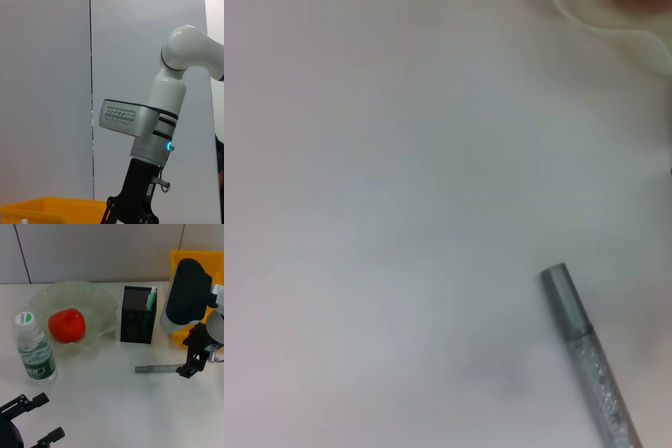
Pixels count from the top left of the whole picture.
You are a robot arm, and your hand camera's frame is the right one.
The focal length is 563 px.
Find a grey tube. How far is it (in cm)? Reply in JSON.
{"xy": [584, 350], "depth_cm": 24.7}
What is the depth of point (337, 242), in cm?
24.2
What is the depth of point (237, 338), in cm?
22.3
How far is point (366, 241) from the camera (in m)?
0.245
